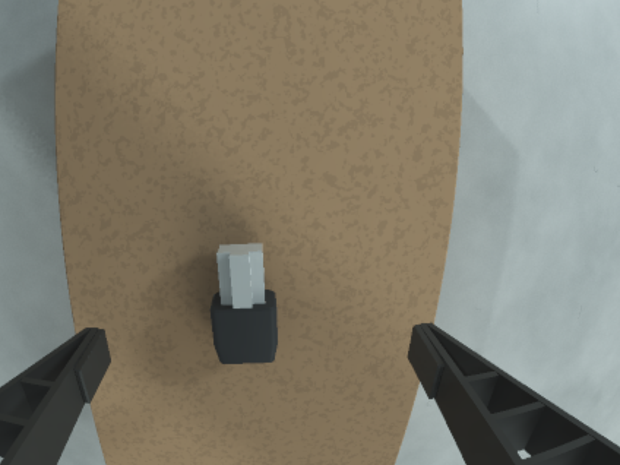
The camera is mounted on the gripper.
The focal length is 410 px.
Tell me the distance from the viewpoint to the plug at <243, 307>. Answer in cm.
approximately 10.4cm
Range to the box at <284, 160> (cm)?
approximately 10.6cm
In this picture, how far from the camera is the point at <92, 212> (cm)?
approximately 10.3cm
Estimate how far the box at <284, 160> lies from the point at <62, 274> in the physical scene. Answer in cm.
approximately 13.9cm
